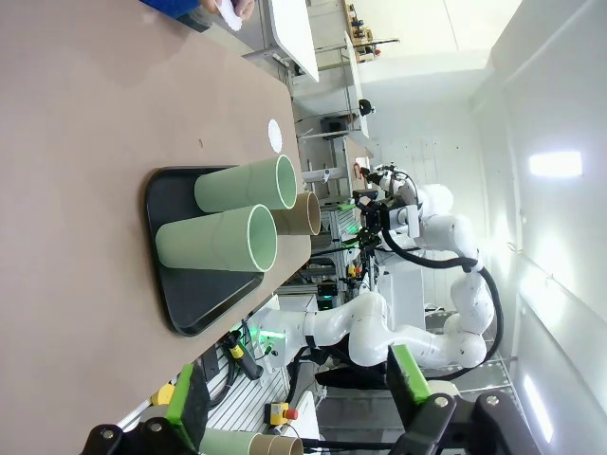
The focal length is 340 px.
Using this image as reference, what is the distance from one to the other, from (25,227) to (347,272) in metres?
2.539

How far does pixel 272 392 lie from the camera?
1.114 meters

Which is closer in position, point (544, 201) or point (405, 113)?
point (544, 201)

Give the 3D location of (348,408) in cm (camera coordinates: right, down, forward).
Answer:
(54.0, 180.5, 325.9)

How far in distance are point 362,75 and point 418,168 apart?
1540mm

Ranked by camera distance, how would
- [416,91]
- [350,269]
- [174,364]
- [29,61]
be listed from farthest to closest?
[416,91], [350,269], [174,364], [29,61]

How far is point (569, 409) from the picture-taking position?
2.235 m

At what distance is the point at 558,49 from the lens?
2284mm

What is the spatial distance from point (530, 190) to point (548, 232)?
624 millimetres

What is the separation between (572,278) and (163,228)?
3487mm

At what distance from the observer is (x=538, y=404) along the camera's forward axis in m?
2.837

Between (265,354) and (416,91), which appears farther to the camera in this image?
(416,91)

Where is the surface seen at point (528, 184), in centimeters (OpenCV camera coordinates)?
(269.6, -58.8, 334.8)

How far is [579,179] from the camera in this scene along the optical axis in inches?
92.02

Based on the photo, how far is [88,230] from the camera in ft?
1.152

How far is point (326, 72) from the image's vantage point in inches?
161.55

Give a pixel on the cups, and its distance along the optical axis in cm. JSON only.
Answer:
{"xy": [238, 186], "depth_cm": 53.1}

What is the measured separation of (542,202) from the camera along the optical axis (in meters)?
3.064
